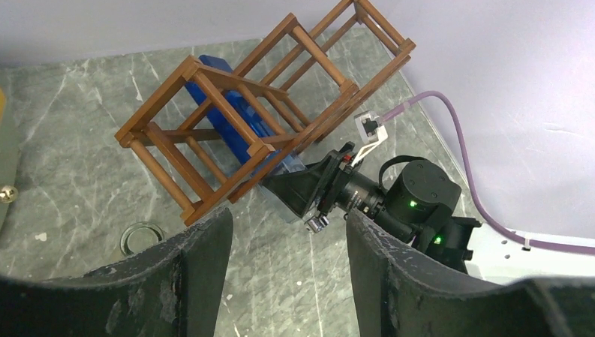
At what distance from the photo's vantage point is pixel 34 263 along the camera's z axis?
0.41 m

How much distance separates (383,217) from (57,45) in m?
0.55

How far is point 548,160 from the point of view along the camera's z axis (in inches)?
25.42

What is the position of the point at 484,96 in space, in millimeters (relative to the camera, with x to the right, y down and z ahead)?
(418, -161, 715)

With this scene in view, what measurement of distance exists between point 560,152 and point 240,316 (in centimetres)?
66.7

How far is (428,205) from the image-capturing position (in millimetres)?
352

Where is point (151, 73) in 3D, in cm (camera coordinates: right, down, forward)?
(-25.7, -16.6, 57.3)

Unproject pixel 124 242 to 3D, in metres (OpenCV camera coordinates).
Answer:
(-0.244, 0.105, 0.455)

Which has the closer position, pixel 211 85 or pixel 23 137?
pixel 211 85

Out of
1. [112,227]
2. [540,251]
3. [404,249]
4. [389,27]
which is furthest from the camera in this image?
[389,27]

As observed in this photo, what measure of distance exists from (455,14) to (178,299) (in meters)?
0.83

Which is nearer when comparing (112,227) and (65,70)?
(112,227)

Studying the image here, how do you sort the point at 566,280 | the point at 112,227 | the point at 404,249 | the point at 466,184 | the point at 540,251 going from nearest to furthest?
the point at 566,280 → the point at 404,249 → the point at 540,251 → the point at 112,227 → the point at 466,184

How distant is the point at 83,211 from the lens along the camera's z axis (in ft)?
1.49

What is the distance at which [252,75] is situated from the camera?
25.63 inches

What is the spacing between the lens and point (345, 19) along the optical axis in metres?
0.79

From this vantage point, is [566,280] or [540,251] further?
[540,251]

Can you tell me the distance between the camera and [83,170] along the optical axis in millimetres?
474

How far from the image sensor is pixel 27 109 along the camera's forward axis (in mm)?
480

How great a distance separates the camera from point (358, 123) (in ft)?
1.36

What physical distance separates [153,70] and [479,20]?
0.66 meters

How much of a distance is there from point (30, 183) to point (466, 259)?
22.42 inches

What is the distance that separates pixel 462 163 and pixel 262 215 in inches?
21.20
